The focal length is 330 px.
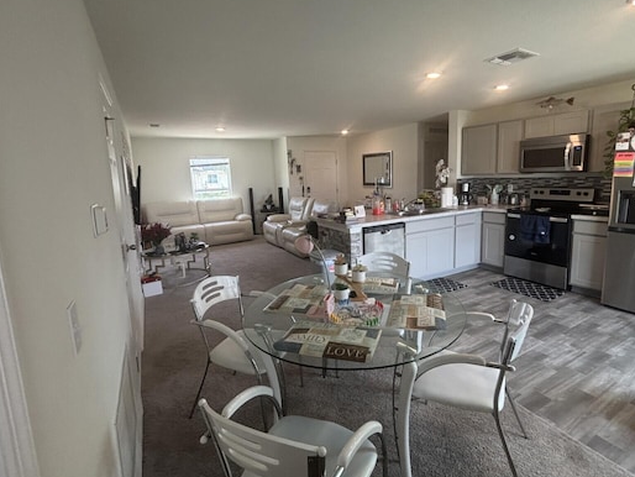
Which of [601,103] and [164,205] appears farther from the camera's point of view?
[164,205]

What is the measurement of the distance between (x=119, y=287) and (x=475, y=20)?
2659mm

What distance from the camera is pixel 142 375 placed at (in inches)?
103

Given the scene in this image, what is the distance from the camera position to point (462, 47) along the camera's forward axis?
2.36m

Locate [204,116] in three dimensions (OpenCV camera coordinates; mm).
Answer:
(-1649, -1815, 4858)

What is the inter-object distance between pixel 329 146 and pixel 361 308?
6754 millimetres

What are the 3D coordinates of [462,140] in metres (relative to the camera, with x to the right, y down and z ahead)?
(2.24, -1.52, 4.87)

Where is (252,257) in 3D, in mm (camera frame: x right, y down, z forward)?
(-1121, 310, 5935)

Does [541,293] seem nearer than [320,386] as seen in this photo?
No

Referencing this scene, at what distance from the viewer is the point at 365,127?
649cm

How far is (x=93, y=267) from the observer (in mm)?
1270

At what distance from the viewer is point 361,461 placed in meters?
1.21

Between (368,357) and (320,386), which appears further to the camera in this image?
(320,386)

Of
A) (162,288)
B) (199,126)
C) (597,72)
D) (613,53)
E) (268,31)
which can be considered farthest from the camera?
(199,126)

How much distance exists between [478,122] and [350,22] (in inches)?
145

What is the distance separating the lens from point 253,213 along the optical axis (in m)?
8.25

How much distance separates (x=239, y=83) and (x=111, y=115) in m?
1.15

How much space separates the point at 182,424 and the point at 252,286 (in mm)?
2395

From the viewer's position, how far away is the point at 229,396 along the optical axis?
228cm

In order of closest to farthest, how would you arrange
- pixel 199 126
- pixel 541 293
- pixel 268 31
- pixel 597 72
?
pixel 268 31 → pixel 597 72 → pixel 541 293 → pixel 199 126

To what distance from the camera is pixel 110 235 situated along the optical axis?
1.83 metres

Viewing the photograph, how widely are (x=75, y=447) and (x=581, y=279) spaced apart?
4409 mm

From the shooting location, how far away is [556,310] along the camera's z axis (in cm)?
324
